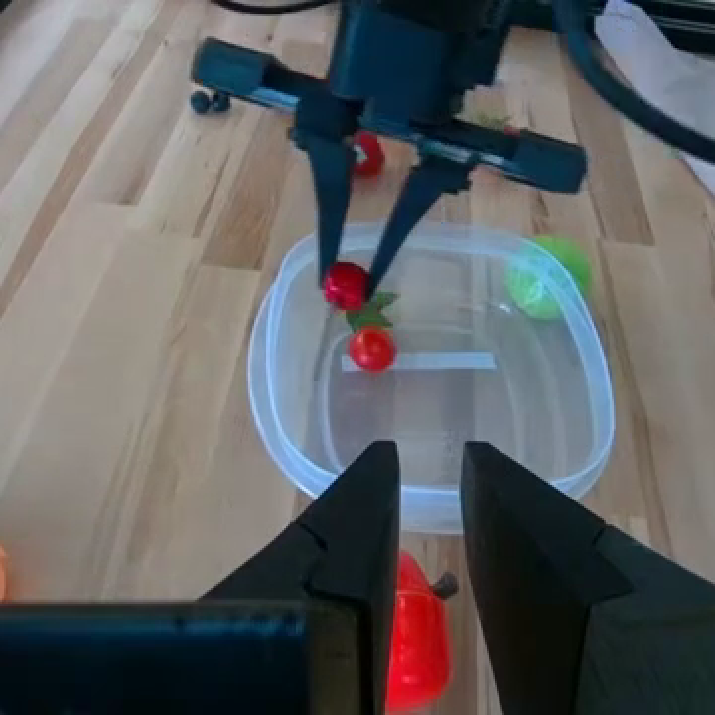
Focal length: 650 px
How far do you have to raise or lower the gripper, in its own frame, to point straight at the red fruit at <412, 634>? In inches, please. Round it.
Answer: Down 5in.
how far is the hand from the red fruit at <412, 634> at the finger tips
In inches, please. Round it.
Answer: 6in.
